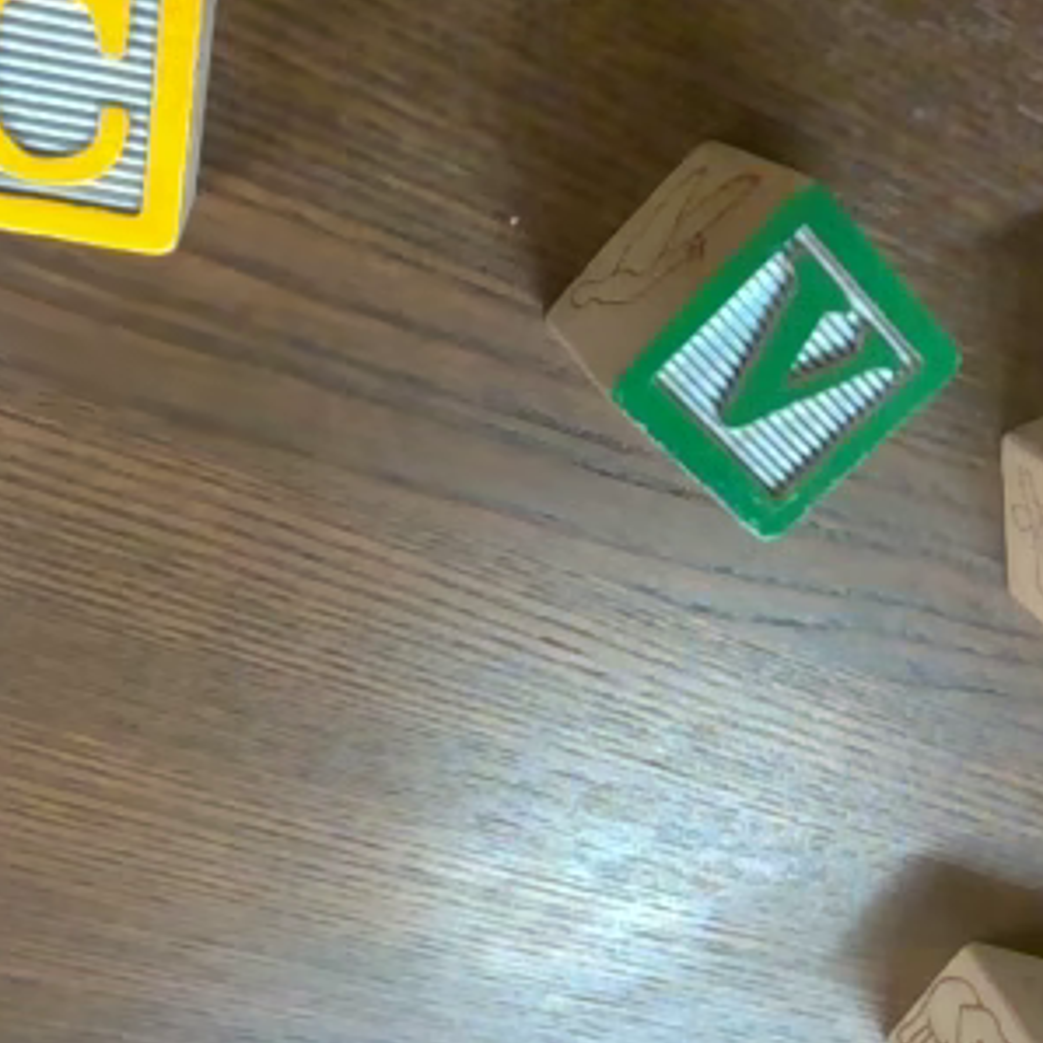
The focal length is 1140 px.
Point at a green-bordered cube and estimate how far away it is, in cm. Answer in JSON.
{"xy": [764, 348], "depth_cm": 12.2}
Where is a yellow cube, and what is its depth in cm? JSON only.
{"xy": [26, 43], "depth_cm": 10.0}
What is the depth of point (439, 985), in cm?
20.2
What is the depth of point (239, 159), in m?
0.135
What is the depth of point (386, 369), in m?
0.149
